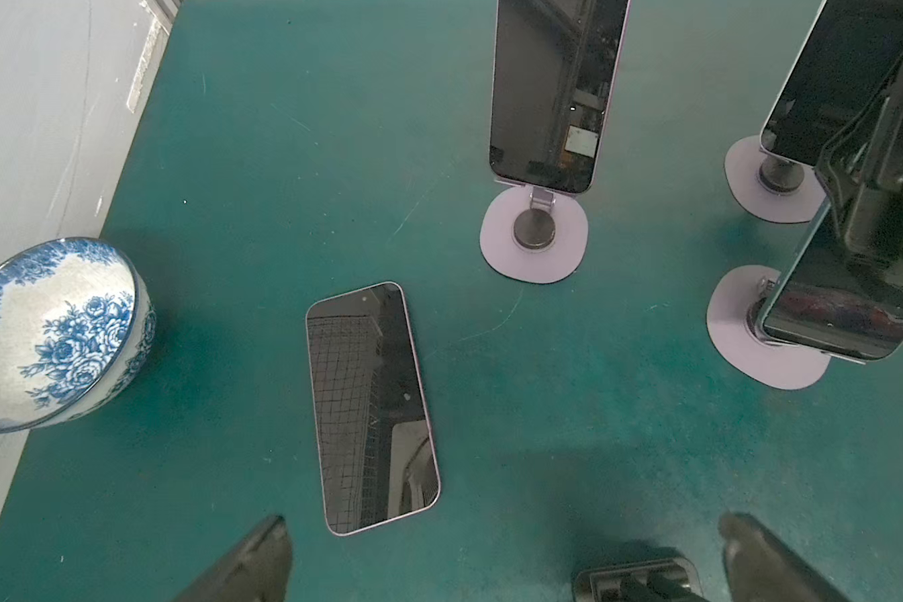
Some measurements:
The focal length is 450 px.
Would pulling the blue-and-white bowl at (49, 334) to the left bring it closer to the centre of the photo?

No

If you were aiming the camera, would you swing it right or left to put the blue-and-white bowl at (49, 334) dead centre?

Left

